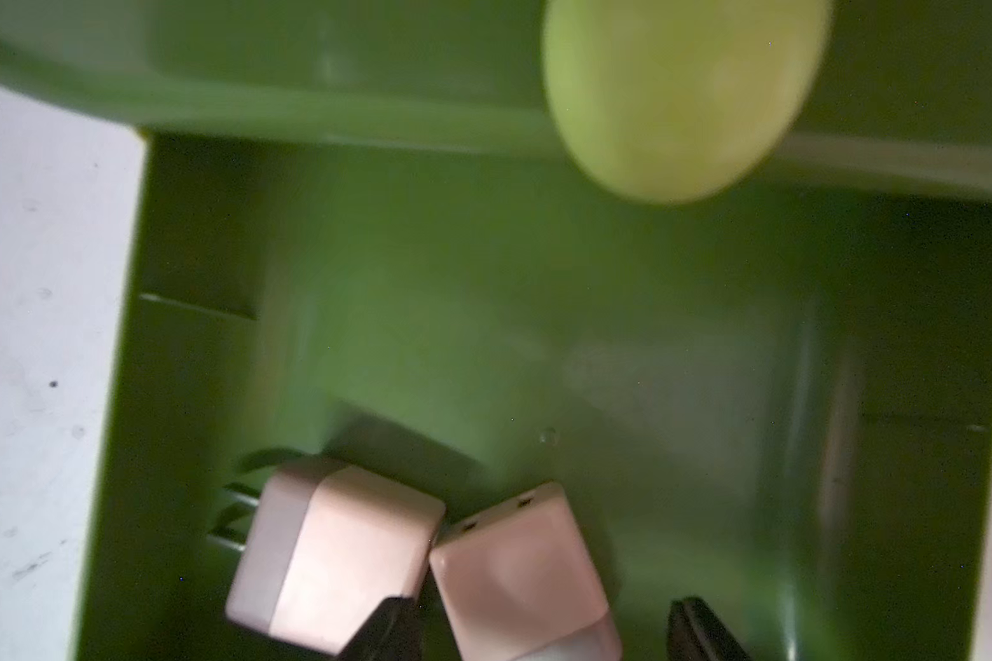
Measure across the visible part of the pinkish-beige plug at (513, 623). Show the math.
Physical size ≈ 4.0 cm
Opposite edges: (457, 647), (603, 586)
Size in the image = sqrt((603 - 457)^2 + (647 - 586)^2) = 158 px
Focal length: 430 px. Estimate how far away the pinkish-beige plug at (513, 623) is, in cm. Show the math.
Depth = focal length * physical size / size in the image = 430 * 4.0 / 158 = 10.9 cm
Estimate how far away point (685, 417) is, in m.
0.141
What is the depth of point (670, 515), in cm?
14.0
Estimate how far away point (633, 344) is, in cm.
14.1
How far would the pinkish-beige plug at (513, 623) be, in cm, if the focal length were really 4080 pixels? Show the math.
Depth = focal length * physical size / size in the image = 4080 * 4.0 / 158 = 103.3 cm
